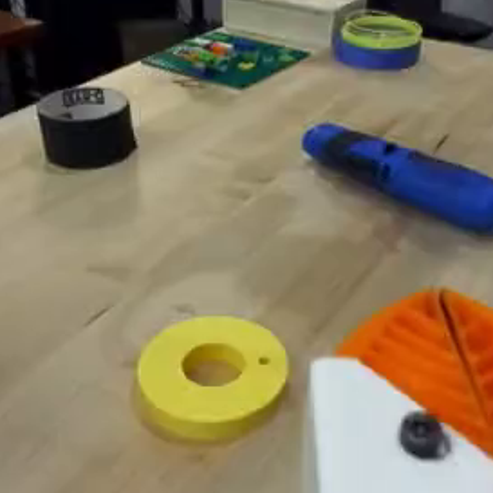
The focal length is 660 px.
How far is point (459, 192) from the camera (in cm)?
52.3
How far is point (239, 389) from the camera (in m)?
0.37
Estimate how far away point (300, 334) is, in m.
0.43
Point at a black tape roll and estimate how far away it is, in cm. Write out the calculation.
Position in the image: (82, 114)
Opposite edges: (43, 135), (130, 119)
Apparent size = sqrt((130 - 43)^2 + (135 - 119)^2) = 88 px
Real size ≈ 8.0 cm
Depth = focal length * real size / apparent size = 660 * 8.0 / 88 = 60.0 cm
